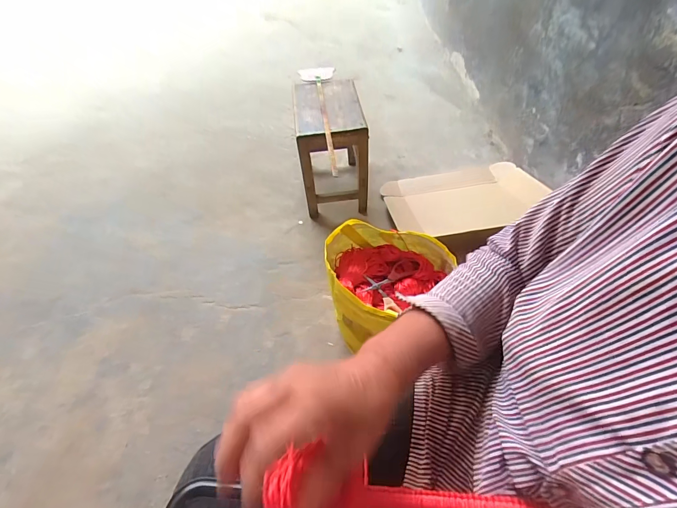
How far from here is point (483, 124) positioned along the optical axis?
1.251 metres

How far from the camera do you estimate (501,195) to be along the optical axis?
3.598ft

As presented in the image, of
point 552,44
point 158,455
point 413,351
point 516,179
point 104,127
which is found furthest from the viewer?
point 104,127

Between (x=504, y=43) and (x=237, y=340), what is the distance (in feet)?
3.854

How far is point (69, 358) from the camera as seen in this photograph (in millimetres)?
860

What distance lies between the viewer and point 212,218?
111.6cm

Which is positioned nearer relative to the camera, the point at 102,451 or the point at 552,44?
the point at 102,451

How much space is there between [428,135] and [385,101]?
0.878 ft

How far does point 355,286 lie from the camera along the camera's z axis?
75.4 cm

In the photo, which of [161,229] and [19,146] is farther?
[19,146]

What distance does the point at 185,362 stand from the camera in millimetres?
845

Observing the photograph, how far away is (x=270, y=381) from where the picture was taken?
26.9cm

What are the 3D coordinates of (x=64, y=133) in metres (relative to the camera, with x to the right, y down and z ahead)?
(-1.061, -0.468, 1.367)

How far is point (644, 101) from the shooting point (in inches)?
25.00

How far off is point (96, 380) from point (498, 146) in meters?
1.339

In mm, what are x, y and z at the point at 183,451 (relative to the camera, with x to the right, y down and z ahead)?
(-317, 404, 719)

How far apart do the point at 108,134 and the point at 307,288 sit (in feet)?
3.724

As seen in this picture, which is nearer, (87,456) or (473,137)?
(87,456)

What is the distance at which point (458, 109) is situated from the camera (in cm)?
131.6

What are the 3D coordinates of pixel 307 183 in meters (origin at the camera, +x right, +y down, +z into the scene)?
(-0.089, -0.202, 1.003)

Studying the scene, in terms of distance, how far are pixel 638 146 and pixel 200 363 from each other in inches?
34.22

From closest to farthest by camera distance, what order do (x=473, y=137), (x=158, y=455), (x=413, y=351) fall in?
(x=413, y=351)
(x=158, y=455)
(x=473, y=137)

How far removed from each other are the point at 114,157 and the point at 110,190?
0.755 feet
